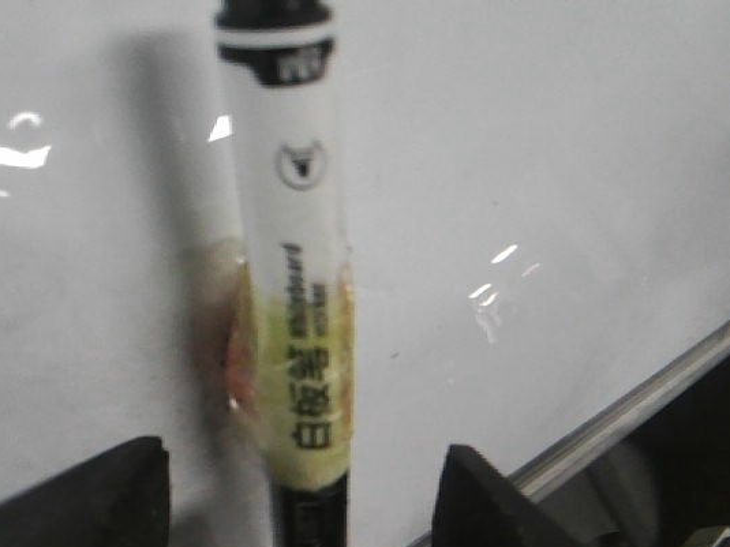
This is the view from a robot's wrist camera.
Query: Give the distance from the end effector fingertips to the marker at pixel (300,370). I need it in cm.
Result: Close to 2.8 cm.
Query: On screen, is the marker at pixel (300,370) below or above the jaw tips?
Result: The marker at pixel (300,370) appears above the jaw tips in the shot.
